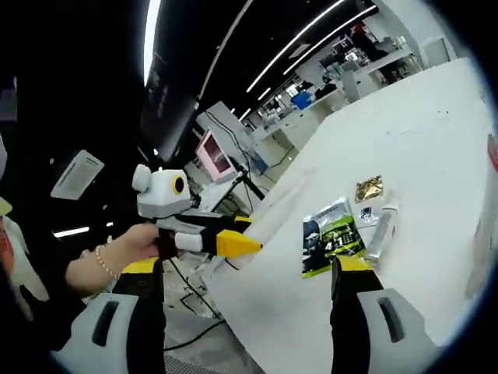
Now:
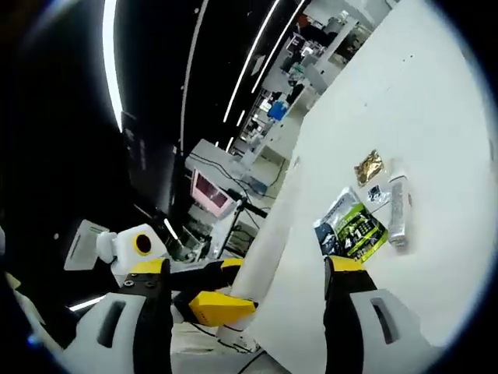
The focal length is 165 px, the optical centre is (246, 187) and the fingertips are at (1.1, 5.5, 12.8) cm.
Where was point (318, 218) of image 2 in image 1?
[309, 214]
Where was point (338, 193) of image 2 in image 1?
[335, 199]
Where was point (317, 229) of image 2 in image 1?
[305, 224]
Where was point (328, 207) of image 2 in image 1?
[322, 208]
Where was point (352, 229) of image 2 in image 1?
[336, 235]
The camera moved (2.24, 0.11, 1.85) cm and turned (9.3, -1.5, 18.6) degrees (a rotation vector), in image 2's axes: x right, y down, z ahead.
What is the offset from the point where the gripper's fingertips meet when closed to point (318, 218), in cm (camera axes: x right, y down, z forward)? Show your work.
In image 1: (309, 214)
Lens distortion: small
Without the rotation = (309, 214) rotated by (-9.3, 1.5, -18.6) degrees = (326, 219)
Parallax in x = 326 - 318 = 8 px, too small to triangulate
Depth ≈ 33.7 cm
Right of the camera ≈ 16.0 cm
Down from the camera ≈ 6.8 cm
From the fingertips = (right, down, depth) - fingertips = (16.0, 6.8, 33.7) - (1.1, 5.5, 12.8) = (14.9, 1.3, 20.9) cm
Between the fingers? no
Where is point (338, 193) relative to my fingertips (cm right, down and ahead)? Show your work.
In image 1: (335, 199)
Lens distortion: too large to triangulate
Depth ≈ 30.8 cm
Right of the camera ≈ 19.4 cm
Down from the camera ≈ 1.2 cm
From the fingertips = (right, down, depth) - fingertips = (19.4, 1.2, 30.8) - (1.1, 5.5, 12.8) = (18.3, -4.3, 18.0) cm
Between the fingers? no
